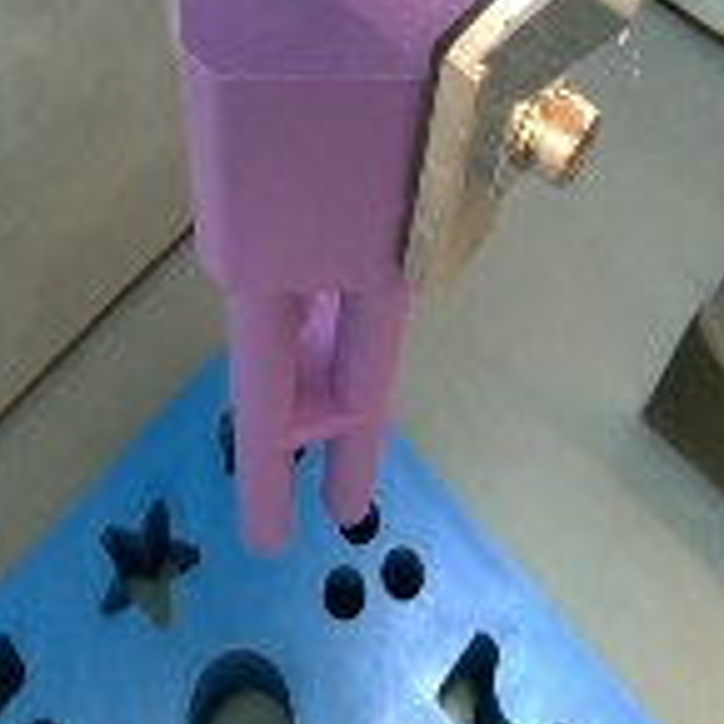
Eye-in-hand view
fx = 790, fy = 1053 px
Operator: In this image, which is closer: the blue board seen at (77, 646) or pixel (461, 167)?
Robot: Pixel (461, 167) is closest.
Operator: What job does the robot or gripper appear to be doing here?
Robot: Inserting a pronged peg into a board
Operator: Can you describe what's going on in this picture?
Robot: A purple piece with long rounded prongs is above a blue board that has cutouts in several shapes, including a star and round holes. A metallic part with a brass-coloured screw is beside the purple piece, and the surface underneath is greyish. Part of a dark object shows at the right edge.
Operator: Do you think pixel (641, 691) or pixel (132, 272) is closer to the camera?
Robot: pixel (641, 691)
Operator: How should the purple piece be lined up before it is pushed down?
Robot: Keep it upright and line its prongs up with matching round holes before pressing down gently.
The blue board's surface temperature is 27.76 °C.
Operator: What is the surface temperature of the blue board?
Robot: The blue board's surface temperature is 27.76 °C.
